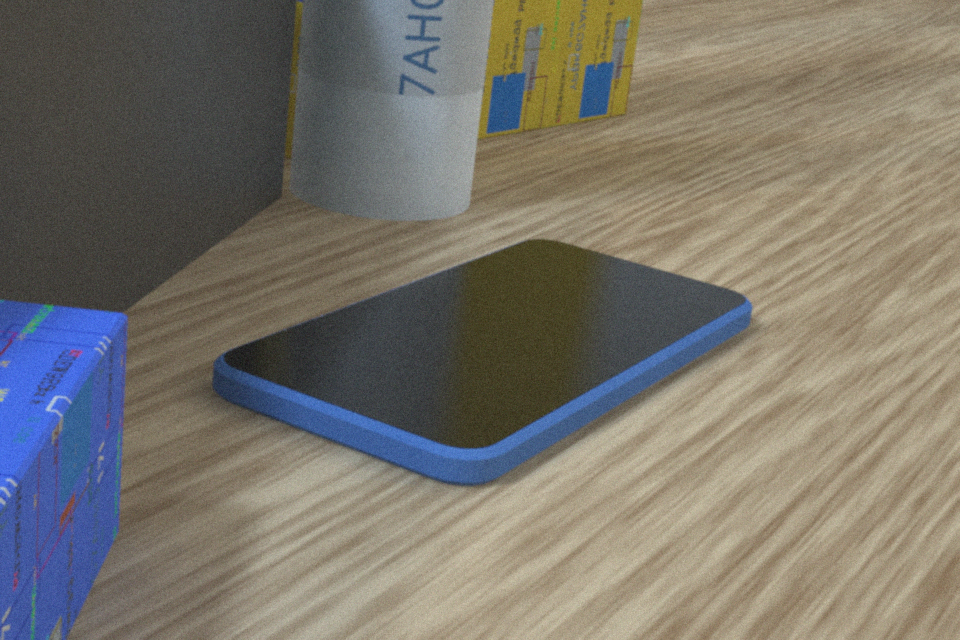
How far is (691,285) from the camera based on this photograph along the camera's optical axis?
0.44 meters

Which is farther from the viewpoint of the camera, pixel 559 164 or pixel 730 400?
pixel 559 164

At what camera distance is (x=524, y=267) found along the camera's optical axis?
0.43 metres

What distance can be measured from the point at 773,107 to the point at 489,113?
0.642 ft

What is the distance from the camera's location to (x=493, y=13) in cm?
59.6

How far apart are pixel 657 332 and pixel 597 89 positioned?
11.43 inches

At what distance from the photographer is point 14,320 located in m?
0.26

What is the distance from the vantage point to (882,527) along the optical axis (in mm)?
322

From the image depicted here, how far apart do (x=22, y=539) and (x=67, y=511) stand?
1.03 inches

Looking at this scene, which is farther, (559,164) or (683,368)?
(559,164)

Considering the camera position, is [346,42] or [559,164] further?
[559,164]

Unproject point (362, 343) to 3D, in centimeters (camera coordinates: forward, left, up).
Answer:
(36.4, 2.7, -0.5)

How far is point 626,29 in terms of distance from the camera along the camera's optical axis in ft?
2.20

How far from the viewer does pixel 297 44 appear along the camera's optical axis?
536mm

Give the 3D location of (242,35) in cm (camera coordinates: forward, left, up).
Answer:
(44.0, 6.7, 8.0)

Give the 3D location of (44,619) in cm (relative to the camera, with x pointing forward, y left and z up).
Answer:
(23.0, 6.4, -4.4)

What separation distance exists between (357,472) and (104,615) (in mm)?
74

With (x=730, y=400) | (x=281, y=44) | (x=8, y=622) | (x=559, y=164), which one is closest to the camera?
(x=8, y=622)

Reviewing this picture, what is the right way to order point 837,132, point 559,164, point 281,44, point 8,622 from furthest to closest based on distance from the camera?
point 837,132
point 559,164
point 281,44
point 8,622

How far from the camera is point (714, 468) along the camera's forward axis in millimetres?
340

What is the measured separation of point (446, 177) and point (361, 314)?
124 millimetres

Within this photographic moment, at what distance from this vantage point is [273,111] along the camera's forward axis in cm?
48.0

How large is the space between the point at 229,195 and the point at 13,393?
0.746 feet
